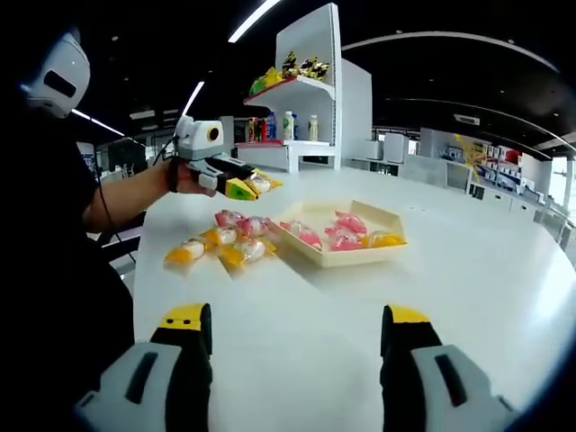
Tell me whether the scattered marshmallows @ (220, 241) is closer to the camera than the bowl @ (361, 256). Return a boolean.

false

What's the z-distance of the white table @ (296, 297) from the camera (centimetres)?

Estimated at 18.0 cm.

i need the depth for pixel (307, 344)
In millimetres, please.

I'd say 127 mm.

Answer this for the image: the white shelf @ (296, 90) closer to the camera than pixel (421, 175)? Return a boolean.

true

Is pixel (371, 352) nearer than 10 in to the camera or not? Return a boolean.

true

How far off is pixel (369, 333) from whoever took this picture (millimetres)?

That's 132 mm.

